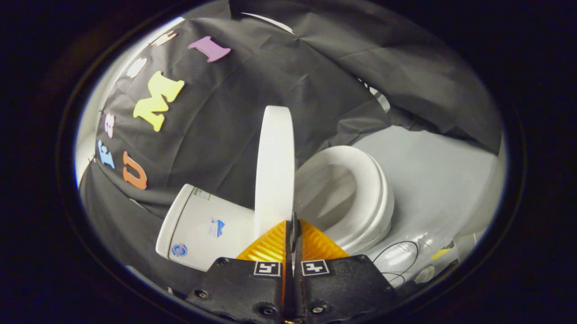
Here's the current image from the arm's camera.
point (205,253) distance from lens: 277 millimetres
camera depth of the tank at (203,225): 365 millimetres
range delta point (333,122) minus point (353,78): 278 millimetres
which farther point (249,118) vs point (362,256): point (249,118)
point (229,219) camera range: 465 millimetres
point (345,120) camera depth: 1004 millimetres
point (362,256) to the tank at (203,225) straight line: 479 millimetres
